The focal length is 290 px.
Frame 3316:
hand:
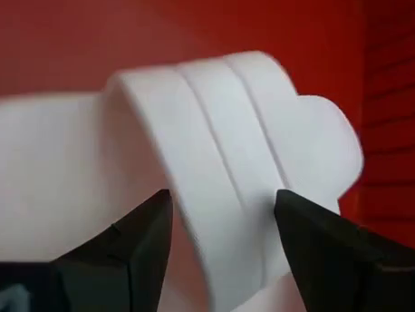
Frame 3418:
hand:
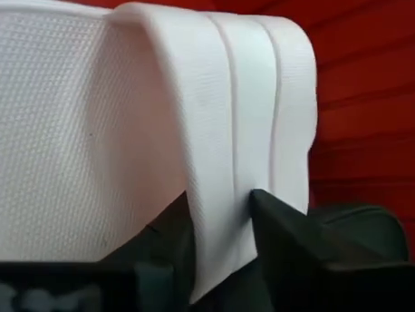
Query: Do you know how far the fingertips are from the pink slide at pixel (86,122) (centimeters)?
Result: ~5.8 cm
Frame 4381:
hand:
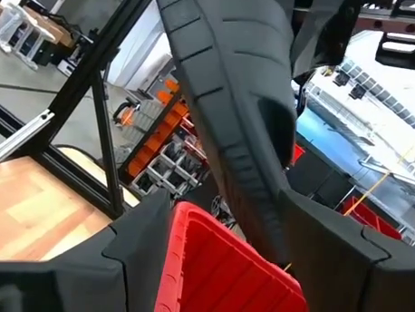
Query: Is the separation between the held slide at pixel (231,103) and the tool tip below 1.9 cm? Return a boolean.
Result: false
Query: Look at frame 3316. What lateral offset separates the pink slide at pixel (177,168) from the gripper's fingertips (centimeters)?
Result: left 1.7 cm
